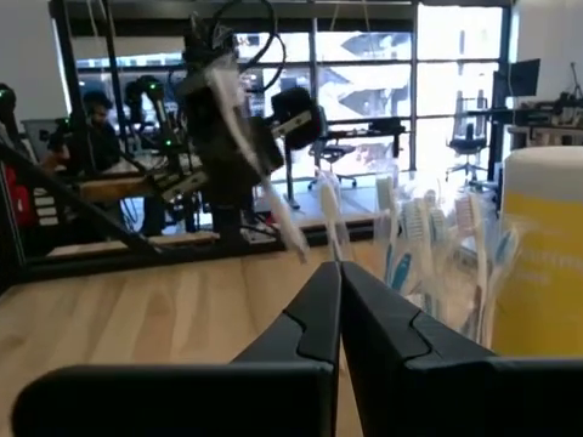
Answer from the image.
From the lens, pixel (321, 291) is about 84 mm away.
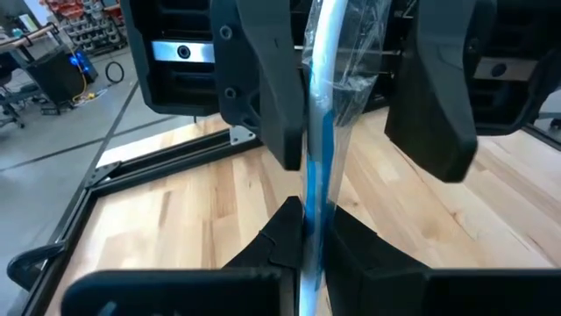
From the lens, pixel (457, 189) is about 397 mm away.
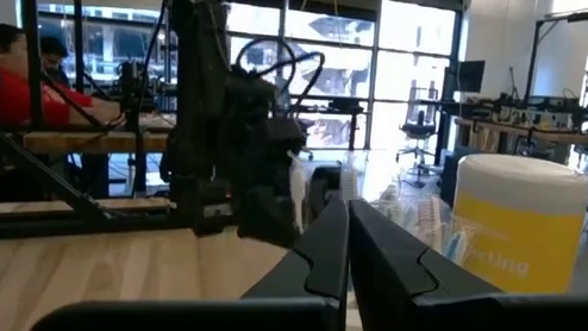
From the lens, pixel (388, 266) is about 70 mm away.
